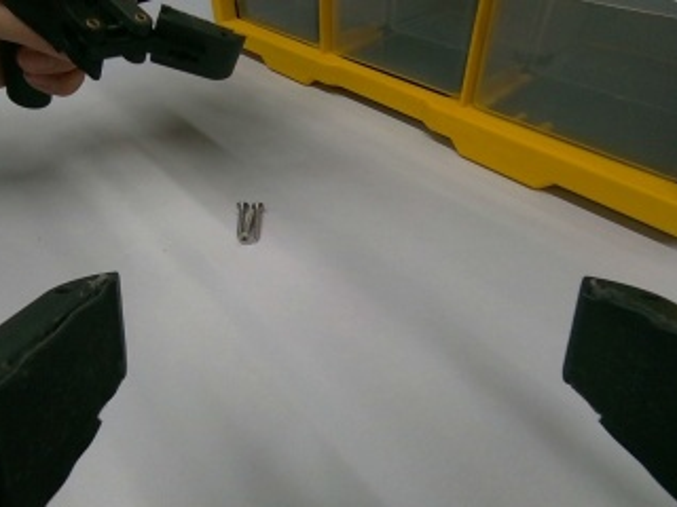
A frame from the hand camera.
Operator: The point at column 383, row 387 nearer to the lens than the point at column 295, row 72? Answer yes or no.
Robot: Yes
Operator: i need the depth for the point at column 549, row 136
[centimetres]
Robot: 24.9 cm
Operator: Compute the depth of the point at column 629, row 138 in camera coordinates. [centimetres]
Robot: 22.4 cm
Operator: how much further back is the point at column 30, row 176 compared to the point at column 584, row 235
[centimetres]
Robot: 5.1 cm
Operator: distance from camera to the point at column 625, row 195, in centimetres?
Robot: 22.5 cm
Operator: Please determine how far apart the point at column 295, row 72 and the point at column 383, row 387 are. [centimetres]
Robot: 26.9 cm
